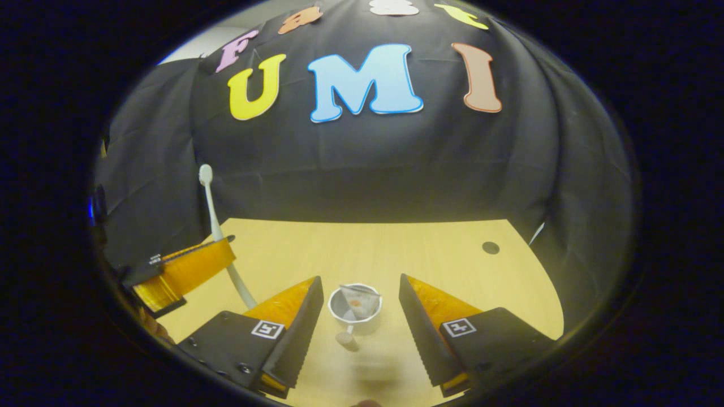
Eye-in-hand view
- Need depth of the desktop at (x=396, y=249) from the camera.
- approximately 18 inches
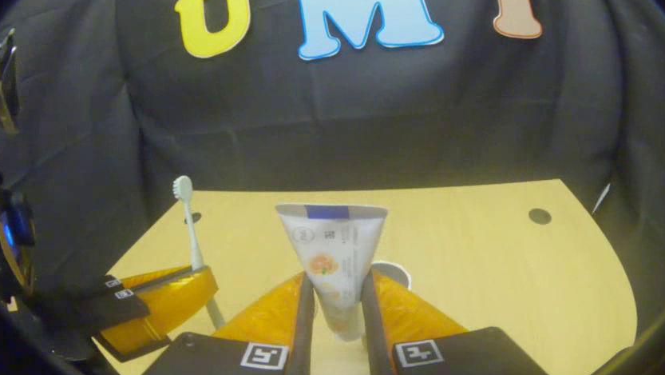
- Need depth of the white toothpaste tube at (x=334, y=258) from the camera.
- approximately 5 inches
